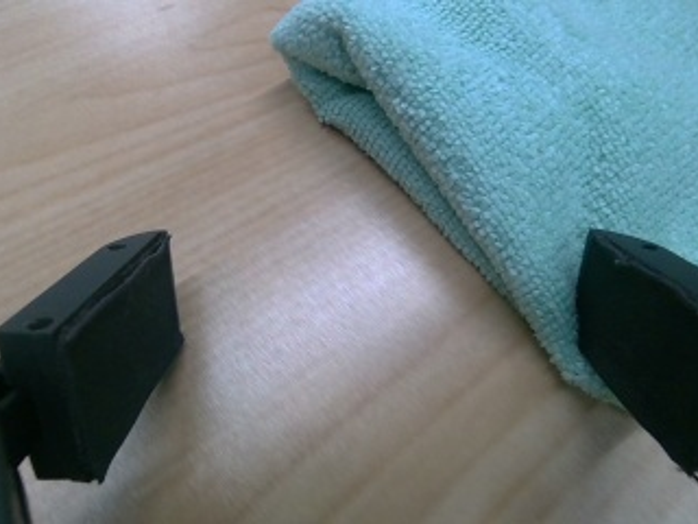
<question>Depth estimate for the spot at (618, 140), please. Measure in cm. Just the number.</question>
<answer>10</answer>
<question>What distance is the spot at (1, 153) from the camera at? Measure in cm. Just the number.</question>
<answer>11</answer>
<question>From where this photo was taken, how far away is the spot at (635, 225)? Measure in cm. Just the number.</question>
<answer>10</answer>
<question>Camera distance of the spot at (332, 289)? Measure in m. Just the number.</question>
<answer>0.11</answer>
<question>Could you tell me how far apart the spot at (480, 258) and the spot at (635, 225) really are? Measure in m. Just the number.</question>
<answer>0.03</answer>
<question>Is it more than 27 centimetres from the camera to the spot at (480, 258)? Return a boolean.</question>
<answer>false</answer>
